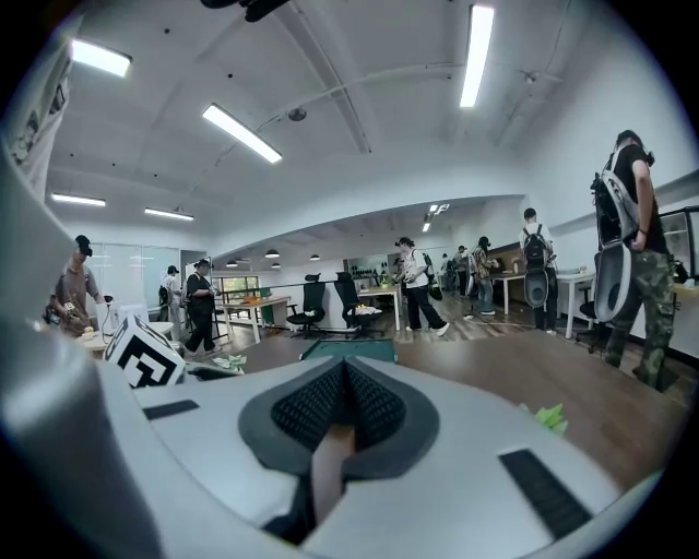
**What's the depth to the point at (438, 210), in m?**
4.29 meters

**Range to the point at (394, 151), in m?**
2.56 meters

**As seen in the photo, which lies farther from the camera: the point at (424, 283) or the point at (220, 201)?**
The point at (220, 201)

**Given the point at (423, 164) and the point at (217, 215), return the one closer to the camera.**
The point at (423, 164)

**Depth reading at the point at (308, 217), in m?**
3.21 meters

